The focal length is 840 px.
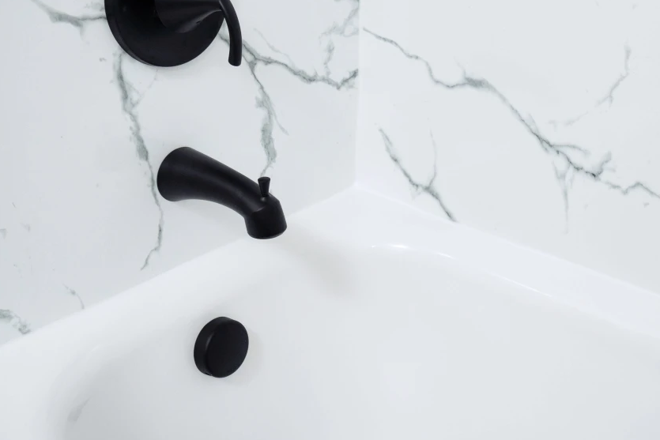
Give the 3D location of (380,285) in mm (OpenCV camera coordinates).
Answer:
(68, 83, 1095)

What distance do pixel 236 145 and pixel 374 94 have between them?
223 millimetres

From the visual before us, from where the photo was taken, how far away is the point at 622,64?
2.82 ft

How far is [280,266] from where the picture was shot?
1.04 meters

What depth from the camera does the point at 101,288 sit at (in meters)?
0.93

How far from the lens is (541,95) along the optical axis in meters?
0.95

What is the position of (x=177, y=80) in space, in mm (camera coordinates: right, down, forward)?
(-163, -152, 920)

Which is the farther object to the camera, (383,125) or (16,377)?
(383,125)

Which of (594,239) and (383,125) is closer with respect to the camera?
(594,239)

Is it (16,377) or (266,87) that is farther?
(266,87)

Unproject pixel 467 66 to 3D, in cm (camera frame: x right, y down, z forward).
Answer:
(17, -19, 101)

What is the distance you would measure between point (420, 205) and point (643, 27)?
0.41m

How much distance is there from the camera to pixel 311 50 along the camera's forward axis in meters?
1.06

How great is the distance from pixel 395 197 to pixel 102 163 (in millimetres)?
436

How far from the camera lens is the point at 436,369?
109 cm

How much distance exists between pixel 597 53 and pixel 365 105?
1.20 feet

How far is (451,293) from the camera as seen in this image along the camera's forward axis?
3.44 feet

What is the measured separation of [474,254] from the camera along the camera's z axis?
1037 mm

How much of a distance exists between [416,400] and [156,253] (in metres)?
0.40

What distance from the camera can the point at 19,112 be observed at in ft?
2.62

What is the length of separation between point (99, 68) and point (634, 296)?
63 centimetres
